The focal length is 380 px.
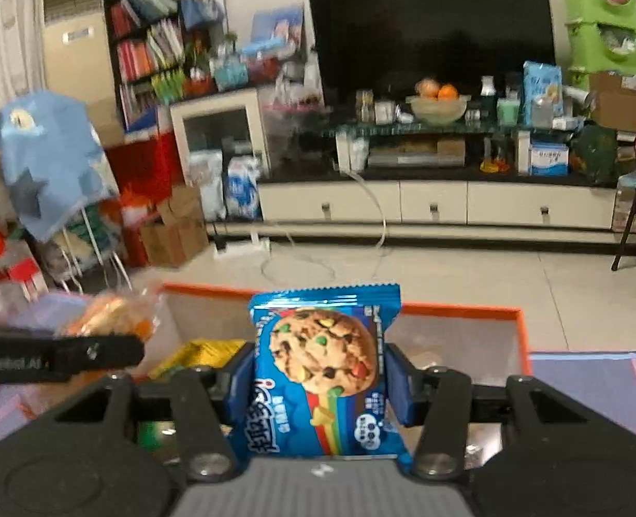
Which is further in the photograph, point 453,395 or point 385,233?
point 385,233

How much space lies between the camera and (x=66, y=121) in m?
1.23

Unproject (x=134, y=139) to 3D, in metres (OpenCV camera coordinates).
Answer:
(-0.844, -0.547, 1.578)

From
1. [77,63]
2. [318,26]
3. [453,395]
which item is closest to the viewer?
[453,395]

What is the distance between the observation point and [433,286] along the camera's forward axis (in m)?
1.18

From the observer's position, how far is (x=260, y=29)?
1.78 m

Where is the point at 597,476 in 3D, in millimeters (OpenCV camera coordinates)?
(44, 35, 42)

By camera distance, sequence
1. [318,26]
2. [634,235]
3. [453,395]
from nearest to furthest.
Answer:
[453,395] → [634,235] → [318,26]

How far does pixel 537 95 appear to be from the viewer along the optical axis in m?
1.10

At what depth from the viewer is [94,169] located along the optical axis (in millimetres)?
1239

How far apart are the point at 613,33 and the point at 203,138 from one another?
6.220 ft

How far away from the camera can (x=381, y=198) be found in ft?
4.47

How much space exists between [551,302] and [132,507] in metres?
1.20

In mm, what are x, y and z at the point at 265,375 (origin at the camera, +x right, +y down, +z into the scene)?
(-16, 37, 117)

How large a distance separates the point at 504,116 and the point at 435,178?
34.6cm

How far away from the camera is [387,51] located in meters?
1.38

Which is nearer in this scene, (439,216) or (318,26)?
(439,216)

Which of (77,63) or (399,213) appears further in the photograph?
(77,63)

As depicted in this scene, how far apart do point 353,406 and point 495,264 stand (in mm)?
1267

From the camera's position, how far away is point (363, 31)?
1.38 m

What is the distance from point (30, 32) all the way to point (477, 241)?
2.60 m

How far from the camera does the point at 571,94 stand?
123.4 centimetres

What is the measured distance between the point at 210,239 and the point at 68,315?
124.0 centimetres
